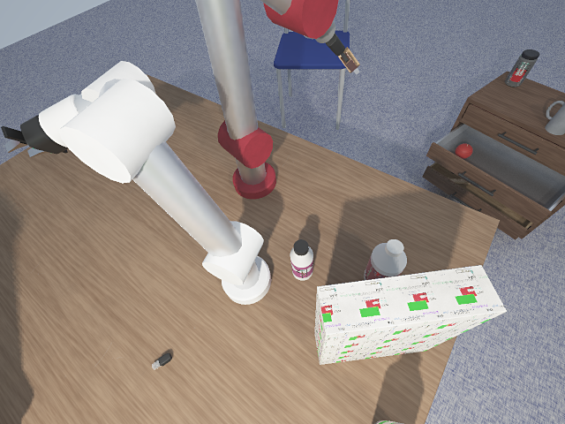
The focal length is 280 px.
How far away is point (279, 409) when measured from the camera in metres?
0.51

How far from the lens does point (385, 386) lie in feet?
1.69

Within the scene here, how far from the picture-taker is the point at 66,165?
0.93 m

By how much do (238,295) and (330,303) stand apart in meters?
0.31

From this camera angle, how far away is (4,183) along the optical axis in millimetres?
910

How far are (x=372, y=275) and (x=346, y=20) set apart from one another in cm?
176.9

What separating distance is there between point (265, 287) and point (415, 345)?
300 millimetres

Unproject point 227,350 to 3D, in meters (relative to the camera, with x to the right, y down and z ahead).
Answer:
(-0.112, 0.281, 0.573)

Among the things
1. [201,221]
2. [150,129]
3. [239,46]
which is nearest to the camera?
[150,129]

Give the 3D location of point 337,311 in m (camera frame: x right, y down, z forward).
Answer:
(0.065, 0.117, 0.330)

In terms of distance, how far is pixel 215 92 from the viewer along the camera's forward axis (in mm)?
2353

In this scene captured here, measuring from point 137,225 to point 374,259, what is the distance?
621mm

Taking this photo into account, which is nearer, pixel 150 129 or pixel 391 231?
pixel 150 129

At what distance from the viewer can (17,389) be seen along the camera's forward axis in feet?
1.85

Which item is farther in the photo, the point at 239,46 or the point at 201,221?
the point at 239,46

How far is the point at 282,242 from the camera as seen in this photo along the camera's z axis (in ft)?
2.31

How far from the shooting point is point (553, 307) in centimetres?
120.5

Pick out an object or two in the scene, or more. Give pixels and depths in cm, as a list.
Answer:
- bottle (302, 260): 56.7 cm
- box (401, 313): 32.3 cm
